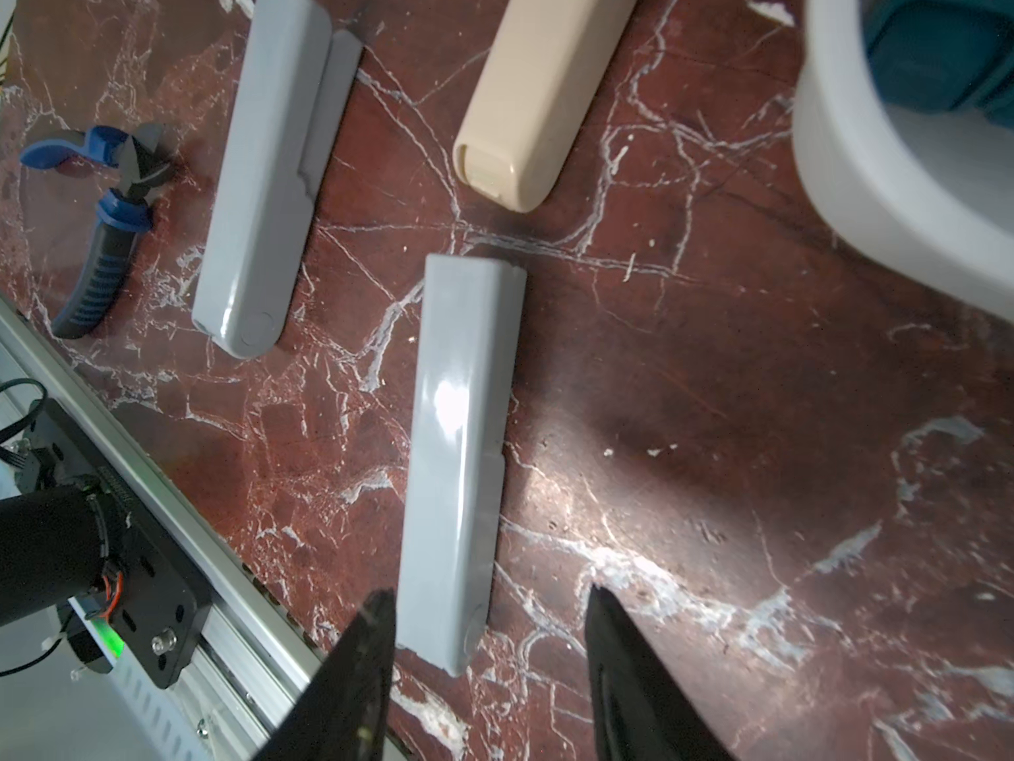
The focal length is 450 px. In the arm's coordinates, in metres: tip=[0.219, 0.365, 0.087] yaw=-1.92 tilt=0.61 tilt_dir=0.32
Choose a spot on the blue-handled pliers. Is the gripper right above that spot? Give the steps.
Blue-handled pliers: pixel (109, 146)
Where the gripper would land: (573, 507)
Error right in the image ≈ -0.256 m
Error up in the image ≈ 0.161 m
Image right, in the arm's axes = (cos(yaw), sin(yaw)) = (cos(-1.92), sin(-1.92)) = (-0.342, -0.940)
Image up, in the arm's axes = (-sin(yaw), cos(yaw)) = (0.940, -0.342)
Move = error right × image right + error up × image up = -0.256 × (-0.342, -0.940) + 0.161 × (0.940, -0.342) = (0.239, 0.186) m
Target = tip + move = (0.219, 0.365) + (0.239, 0.186) = (0.458, 0.551) m
Length of the move = √(0.239² + 0.186²) = 0.303 m
Lined up (within 0.02 m)? 0.303 ≥ 0.02, so no
